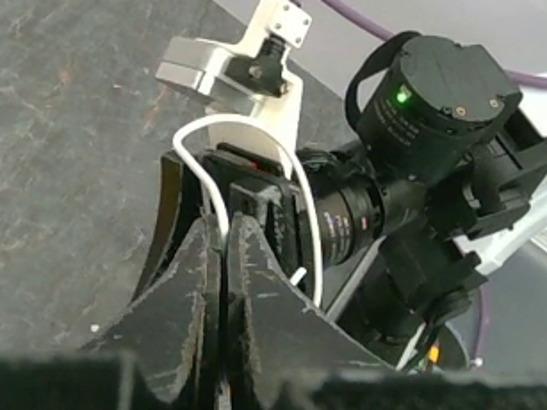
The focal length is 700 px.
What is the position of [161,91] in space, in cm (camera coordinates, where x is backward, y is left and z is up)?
(-77.4, 12.7, 12.8)

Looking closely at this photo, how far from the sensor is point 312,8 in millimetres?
889

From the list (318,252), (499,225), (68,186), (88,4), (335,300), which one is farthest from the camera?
(88,4)

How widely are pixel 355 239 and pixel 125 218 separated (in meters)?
0.35

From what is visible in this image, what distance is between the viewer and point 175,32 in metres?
0.84

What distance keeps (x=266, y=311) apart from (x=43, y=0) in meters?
0.78

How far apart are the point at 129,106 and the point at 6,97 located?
128mm

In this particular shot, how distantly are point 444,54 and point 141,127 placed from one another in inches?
17.76

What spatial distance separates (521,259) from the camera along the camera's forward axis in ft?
2.81

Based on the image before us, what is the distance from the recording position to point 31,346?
55.7cm

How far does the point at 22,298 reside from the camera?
1.885 feet

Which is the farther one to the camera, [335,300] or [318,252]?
[335,300]

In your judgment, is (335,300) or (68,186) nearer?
(68,186)

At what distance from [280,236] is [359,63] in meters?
0.63

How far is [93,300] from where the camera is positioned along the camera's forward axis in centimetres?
60.1

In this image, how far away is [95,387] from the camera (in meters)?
0.03

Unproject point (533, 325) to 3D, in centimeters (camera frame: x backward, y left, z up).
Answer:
(-80.2, -28.7, -13.2)

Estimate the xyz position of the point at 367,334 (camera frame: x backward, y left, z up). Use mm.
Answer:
(-688, -89, -122)

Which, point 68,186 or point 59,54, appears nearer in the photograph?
point 68,186

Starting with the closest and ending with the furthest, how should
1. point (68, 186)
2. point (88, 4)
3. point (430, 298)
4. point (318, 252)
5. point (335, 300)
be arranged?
point (318, 252) < point (430, 298) < point (68, 186) < point (335, 300) < point (88, 4)

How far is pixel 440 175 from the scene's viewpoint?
0.37 meters

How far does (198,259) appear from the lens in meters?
0.12

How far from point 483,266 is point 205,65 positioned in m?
0.37
